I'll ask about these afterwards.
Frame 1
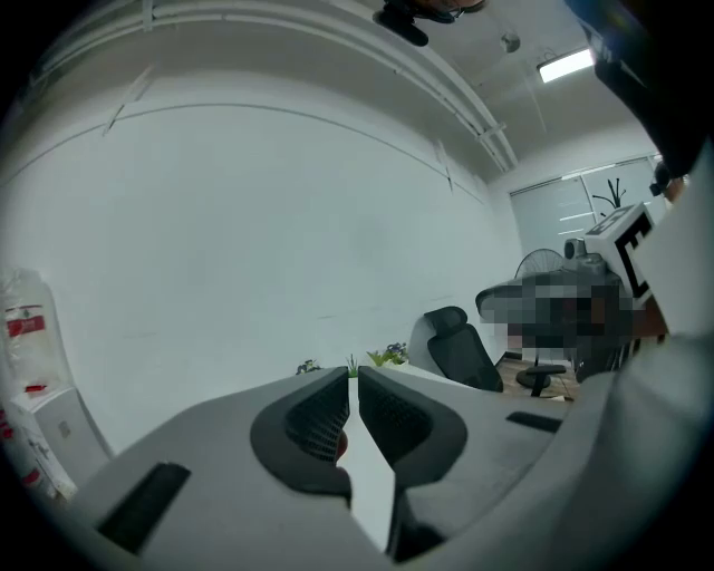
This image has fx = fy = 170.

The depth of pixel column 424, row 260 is 101.5 centimeters.
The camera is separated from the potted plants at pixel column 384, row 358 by 72.4 centimeters.
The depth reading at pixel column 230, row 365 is 50.1 centimeters.
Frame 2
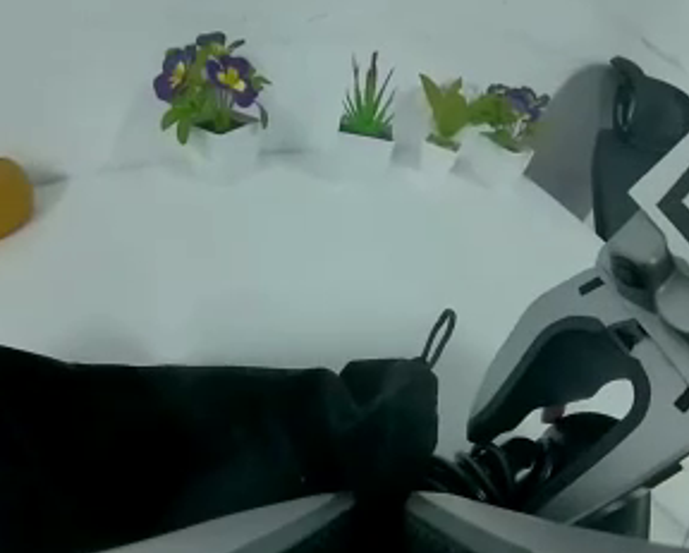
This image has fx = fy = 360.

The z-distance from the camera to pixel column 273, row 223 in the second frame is 37.5 centimeters.
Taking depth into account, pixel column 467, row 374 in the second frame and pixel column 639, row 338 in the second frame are 15.7 centimeters apart.
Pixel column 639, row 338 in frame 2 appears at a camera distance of 12.6 centimeters.
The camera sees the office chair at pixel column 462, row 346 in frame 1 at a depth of 84.5 centimeters.
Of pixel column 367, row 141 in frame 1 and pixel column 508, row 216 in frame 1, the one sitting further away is pixel column 508, row 216 in frame 1.
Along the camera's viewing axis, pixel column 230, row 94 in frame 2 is 33.7 centimeters out.
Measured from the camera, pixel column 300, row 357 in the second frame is 26.1 centimeters away.
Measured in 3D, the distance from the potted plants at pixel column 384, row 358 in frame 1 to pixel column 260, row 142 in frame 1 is 115.1 centimeters.
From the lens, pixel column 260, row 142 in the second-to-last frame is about 57.4 centimeters away.
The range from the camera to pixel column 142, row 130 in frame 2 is 39.9 centimeters.
